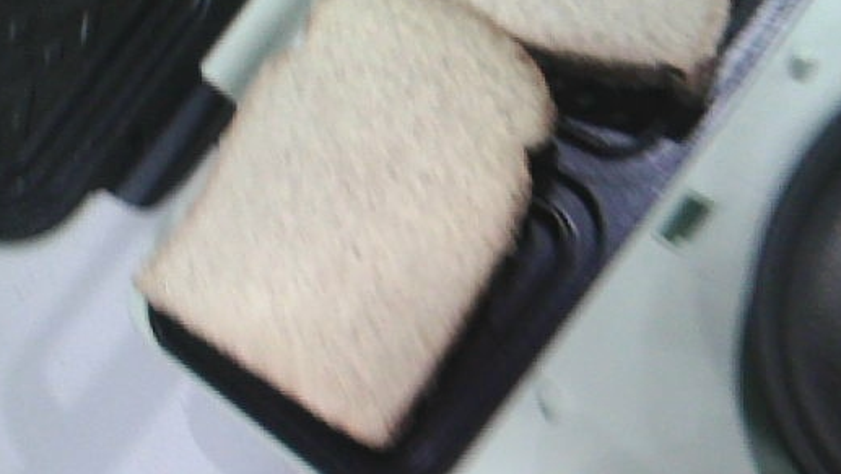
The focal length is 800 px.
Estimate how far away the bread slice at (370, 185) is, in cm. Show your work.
True span ≈ 13.2 cm
Edge pixels: (256, 373), (474, 15)
Apparent span = √((474 − 256)² + (373 − 15)²) = 419 px
Distance from the camera = focal length × true span / apparent span = 800 × 13.2 / 419 = 25.2 cm
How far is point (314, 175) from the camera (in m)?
0.260
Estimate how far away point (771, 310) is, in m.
0.213
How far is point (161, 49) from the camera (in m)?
0.270
